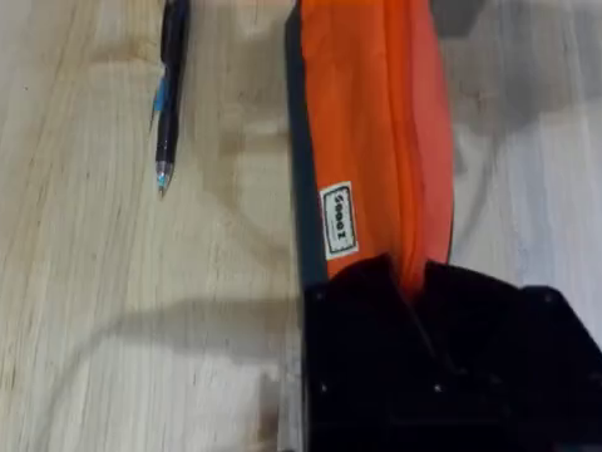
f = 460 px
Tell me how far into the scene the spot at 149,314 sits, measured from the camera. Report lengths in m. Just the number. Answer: 0.258
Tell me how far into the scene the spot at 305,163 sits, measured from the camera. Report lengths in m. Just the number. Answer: 0.284
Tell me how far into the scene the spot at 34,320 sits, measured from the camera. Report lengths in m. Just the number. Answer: 0.254
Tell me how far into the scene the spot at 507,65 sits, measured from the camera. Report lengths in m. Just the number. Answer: 0.311
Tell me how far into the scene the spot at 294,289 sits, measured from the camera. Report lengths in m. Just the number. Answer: 0.266
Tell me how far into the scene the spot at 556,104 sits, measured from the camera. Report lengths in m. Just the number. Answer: 0.305
